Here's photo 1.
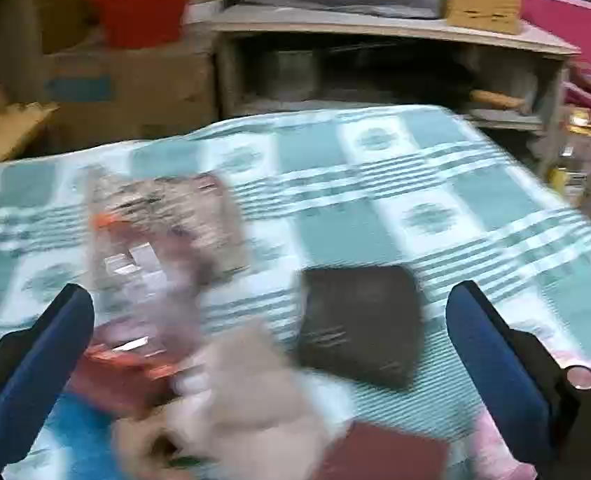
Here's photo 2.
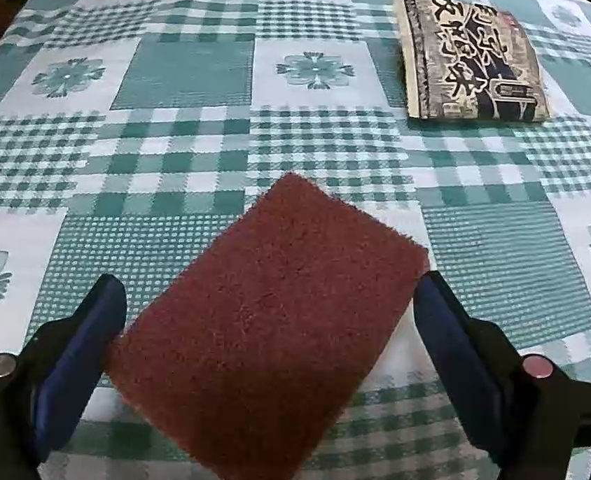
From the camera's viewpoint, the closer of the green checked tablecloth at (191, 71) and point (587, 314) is point (587, 314).
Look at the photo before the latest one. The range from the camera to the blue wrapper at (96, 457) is 19.2 centimetres.
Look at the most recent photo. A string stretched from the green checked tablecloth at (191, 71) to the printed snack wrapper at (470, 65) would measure 16.9 centimetres.
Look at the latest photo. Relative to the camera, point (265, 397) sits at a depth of 9.7 centimetres.
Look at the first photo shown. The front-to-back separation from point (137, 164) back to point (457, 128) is 7.2 centimetres.
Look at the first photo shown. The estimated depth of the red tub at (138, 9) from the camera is 68.9 centimetres.
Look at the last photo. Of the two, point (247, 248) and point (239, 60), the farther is point (239, 60).
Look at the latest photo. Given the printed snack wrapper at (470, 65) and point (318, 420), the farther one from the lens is the printed snack wrapper at (470, 65).
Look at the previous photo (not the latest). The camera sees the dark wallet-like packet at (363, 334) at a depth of 22.6 centimetres.
